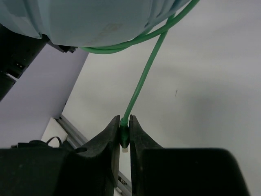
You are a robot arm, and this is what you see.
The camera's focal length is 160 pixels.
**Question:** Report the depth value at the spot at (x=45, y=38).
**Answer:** 16.4 centimeters

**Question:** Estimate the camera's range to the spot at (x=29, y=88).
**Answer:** 58.0 centimeters

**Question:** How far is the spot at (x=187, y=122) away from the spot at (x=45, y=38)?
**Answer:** 22.7 centimeters

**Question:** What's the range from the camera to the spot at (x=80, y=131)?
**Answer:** 47.4 centimeters

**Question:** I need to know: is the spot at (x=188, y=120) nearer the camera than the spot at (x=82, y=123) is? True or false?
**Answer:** True

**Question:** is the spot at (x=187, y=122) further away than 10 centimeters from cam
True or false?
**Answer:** True

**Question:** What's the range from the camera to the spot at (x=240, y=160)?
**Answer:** 19.8 centimeters

